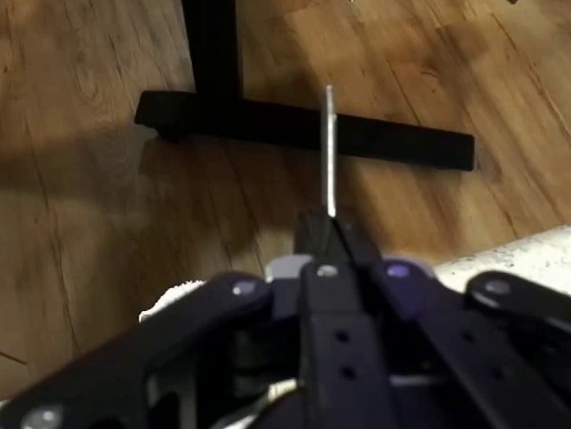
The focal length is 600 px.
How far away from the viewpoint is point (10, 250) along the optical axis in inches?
41.89

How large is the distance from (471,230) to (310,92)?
0.45 m

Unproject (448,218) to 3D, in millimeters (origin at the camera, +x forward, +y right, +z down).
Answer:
(1242, 322, 7)

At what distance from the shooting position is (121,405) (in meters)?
0.09

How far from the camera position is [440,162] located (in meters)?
1.21

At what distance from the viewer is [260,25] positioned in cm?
140.3

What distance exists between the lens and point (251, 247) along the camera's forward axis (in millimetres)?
1194

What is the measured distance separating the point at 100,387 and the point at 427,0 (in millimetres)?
1510

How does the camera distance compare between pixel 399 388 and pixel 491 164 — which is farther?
pixel 491 164

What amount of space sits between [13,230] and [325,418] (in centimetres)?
120.6

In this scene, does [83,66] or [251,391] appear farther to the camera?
[83,66]

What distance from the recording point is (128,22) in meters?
1.38

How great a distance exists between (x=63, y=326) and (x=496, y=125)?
0.98m

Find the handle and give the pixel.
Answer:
[328, 151]

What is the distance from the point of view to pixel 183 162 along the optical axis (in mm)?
1252

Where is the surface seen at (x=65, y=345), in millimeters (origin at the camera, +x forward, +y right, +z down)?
(1097, -412, 246)

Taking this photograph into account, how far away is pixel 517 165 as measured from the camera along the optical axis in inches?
51.09
